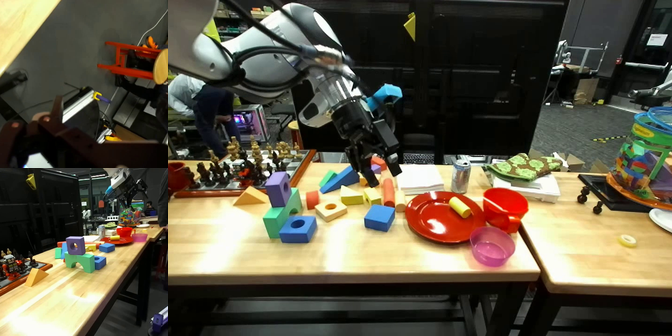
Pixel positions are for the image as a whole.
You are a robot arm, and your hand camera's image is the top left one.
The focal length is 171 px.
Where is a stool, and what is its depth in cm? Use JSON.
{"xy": [163, 66], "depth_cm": 210.8}
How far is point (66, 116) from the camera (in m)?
0.710
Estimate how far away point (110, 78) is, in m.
2.745
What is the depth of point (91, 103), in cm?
79.6
